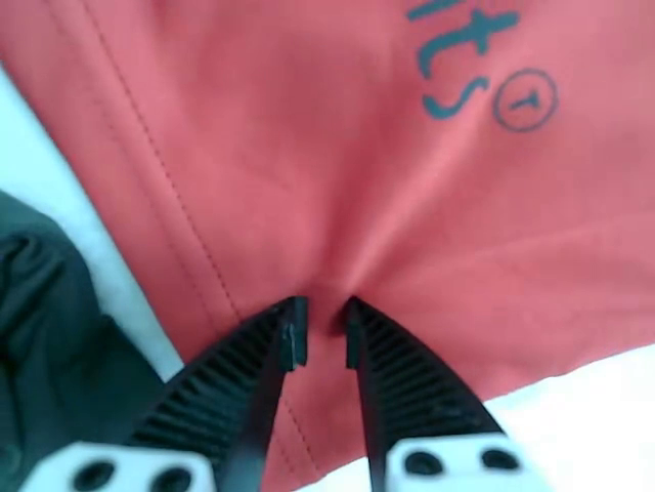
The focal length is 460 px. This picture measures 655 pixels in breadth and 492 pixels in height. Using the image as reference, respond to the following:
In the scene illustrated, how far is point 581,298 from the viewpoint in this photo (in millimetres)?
123

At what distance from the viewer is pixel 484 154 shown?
0.113 m

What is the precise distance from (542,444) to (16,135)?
0.157 meters

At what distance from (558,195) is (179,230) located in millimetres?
94

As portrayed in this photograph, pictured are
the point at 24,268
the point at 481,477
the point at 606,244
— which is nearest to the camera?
the point at 481,477

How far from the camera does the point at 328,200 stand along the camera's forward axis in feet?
0.365

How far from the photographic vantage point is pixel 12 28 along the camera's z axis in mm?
93

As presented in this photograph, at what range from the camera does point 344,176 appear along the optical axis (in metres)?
0.110

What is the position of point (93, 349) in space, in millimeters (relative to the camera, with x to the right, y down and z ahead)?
(-57, 25, 113)

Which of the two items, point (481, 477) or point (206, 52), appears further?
point (206, 52)

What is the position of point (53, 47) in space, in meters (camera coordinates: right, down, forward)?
(-0.056, -0.040, 0.095)

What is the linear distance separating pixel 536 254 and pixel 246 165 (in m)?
0.078

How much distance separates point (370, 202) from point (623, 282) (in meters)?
0.071

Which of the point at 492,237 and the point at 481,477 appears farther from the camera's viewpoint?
the point at 492,237

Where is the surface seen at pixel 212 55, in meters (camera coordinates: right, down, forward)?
(-0.025, -0.041, 0.100)

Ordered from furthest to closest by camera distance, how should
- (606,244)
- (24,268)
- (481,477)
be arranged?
(606,244) → (24,268) → (481,477)

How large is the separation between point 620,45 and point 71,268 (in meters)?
0.136

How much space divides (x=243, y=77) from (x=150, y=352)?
0.240 feet

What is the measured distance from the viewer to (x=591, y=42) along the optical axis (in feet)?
0.353

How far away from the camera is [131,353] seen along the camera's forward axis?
0.384 ft

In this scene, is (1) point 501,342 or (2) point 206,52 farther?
(1) point 501,342

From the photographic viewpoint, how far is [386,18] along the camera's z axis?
0.333ft

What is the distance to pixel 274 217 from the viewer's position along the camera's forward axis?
0.111 meters
